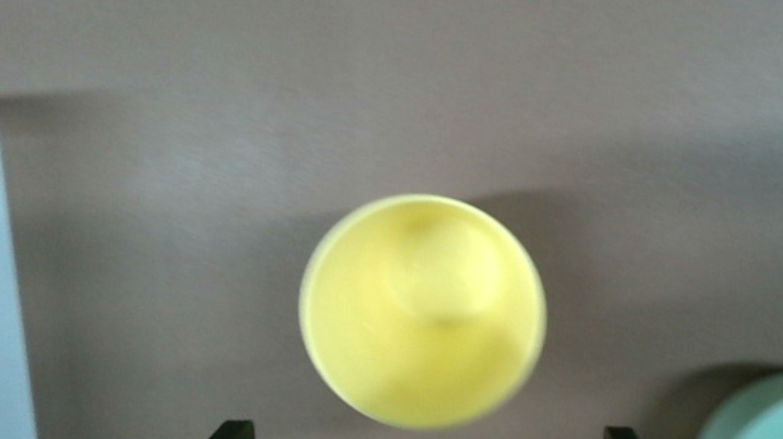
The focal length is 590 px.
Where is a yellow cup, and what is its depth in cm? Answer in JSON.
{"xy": [423, 306], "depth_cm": 26.4}
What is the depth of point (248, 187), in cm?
26.4
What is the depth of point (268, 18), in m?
0.26
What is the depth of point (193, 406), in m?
0.27
